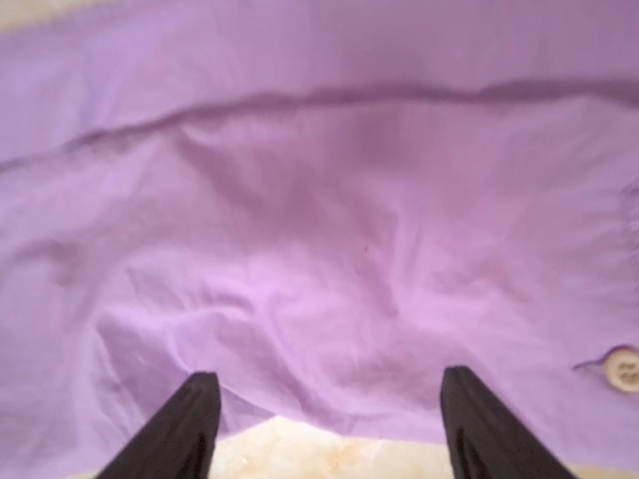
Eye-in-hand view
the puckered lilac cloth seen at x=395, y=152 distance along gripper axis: 10.5 centimeters.
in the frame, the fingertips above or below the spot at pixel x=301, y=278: Below.
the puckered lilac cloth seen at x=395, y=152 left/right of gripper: Right.
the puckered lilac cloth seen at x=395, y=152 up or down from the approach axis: Up.
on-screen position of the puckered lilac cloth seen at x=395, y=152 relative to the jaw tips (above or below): Above.
